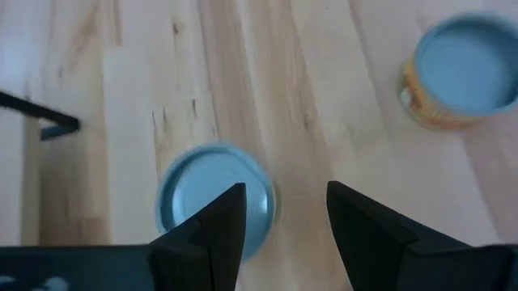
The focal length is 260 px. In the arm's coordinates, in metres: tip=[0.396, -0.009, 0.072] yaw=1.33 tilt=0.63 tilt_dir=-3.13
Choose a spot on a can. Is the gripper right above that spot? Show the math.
Can: pixel (459, 89)
Spot straight below the gripper: (297, 202)
Error right in the image ≈ 0.101 m
Error up in the image ≈ 0.064 m
Image right, in the arm's axes = (cos(yaw), sin(yaw)) = (cos(1.33), sin(1.33)) = (0.238, 0.971)
Image up, in the arm's axes = (-sin(yaw), cos(yaw)) = (-0.971, 0.238)
Move = error right · image right + error up · image up = 0.101 · (0.238, 0.971) + 0.064 · (-0.971, 0.238) = (-0.038, 0.113) m
New position = tip + move = (0.396, -0.009) + (-0.038, 0.113) = (0.358, 0.104) m
Distance to move = √((-0.038)² + 0.113²) = 0.119 m
Lined up (within 0.02 m)? 0.119 ≥ 0.02, so no
